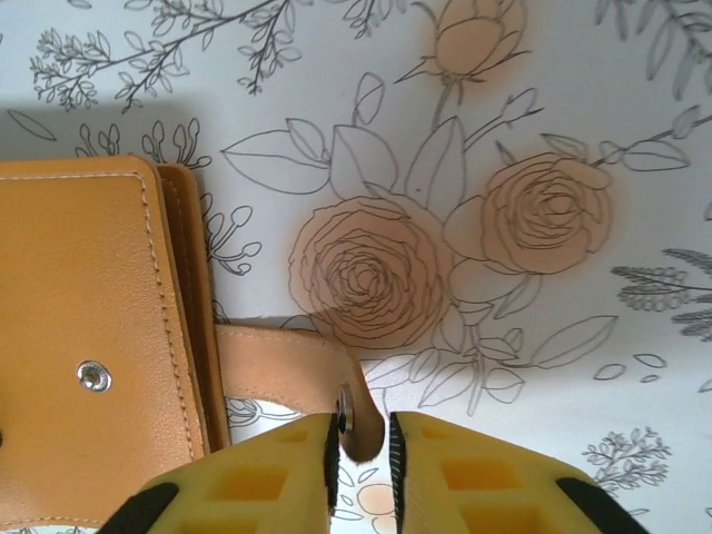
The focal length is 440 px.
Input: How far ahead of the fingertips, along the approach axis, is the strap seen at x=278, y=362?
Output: 20 millimeters
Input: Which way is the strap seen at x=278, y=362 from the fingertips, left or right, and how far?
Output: left: 21 millimeters
